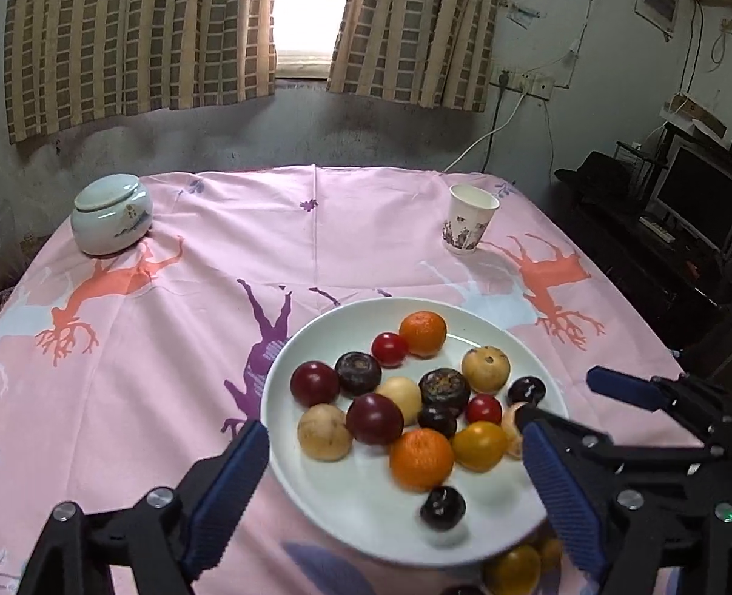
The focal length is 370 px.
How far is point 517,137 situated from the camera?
1159 mm

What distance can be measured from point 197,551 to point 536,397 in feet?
0.983

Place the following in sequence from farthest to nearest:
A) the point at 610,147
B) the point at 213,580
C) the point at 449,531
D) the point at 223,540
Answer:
the point at 610,147 > the point at 449,531 > the point at 213,580 > the point at 223,540

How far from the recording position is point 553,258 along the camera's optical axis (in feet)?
1.689

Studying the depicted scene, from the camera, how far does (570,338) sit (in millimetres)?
399

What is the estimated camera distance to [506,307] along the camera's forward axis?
16.74 inches

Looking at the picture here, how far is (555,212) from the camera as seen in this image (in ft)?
4.460

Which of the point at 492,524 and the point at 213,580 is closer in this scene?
the point at 213,580

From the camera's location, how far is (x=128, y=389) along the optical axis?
0.948 feet

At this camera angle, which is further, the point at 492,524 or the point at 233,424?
the point at 233,424

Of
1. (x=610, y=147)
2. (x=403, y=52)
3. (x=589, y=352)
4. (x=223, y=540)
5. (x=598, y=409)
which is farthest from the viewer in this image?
(x=610, y=147)

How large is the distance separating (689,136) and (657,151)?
0.209 m

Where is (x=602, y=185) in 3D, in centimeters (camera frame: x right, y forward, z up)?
(80.5, 106.0, 40.5)

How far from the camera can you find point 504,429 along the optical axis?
26.8 centimetres

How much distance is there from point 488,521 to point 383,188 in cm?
55.1

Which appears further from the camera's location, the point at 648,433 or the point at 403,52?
the point at 403,52

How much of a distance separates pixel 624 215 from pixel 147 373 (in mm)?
1281

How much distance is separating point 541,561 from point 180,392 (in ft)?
1.060

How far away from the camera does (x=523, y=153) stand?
119.8cm

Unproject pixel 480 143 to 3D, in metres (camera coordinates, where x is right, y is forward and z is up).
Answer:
(0.378, 1.147, 0.528)

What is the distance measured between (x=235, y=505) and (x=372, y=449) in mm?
201

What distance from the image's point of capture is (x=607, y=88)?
104.0cm

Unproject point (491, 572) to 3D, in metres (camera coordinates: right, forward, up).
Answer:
(0.080, 0.186, -0.181)
